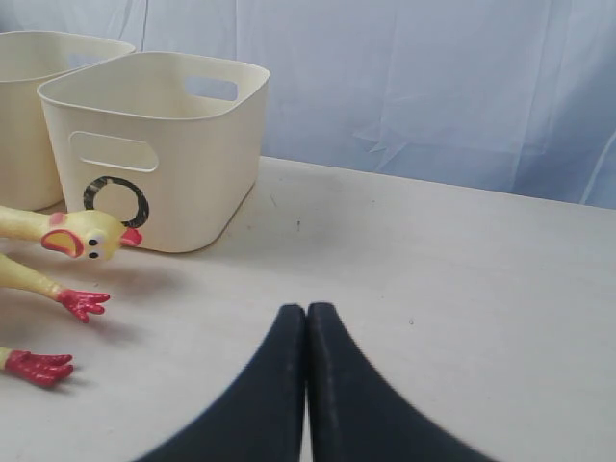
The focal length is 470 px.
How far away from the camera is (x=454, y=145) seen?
78.1cm

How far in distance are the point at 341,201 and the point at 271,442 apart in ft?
1.798

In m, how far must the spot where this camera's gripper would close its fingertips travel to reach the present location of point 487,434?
0.263

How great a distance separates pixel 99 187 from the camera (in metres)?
0.436

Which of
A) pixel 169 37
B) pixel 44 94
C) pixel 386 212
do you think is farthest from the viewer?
pixel 169 37

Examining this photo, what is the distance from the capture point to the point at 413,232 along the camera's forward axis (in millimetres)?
553

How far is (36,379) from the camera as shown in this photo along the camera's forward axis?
1.052 feet

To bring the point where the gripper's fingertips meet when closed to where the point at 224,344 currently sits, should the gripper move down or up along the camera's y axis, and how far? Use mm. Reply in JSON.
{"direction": "down", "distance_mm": 73}

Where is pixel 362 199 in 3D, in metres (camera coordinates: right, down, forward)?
(0.073, -0.014, 0.618)

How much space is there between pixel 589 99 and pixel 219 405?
0.792m

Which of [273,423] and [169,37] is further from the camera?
[169,37]

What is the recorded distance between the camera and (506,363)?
1.249 feet

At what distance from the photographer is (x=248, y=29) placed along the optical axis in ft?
2.493

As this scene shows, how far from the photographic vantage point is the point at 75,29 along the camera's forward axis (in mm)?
826

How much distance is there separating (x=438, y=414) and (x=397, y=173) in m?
0.538

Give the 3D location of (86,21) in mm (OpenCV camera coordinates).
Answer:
(-375, -322, 815)

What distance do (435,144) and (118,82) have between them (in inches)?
19.33

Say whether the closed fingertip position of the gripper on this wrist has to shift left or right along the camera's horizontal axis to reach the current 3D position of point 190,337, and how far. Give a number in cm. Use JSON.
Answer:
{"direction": "left", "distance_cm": 9.1}

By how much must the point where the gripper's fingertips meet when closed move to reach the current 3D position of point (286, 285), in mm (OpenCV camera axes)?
(-18, 38, 323)

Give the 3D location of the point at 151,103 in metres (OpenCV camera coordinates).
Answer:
(-0.201, -0.139, 0.617)

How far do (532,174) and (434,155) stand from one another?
0.159m

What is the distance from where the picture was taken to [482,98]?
0.736m

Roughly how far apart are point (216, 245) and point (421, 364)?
0.233m

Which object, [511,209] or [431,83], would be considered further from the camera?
[431,83]

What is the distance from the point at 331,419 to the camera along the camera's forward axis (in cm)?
7.0

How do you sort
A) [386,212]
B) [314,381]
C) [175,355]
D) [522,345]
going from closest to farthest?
1. [314,381]
2. [175,355]
3. [522,345]
4. [386,212]

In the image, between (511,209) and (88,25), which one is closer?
(511,209)
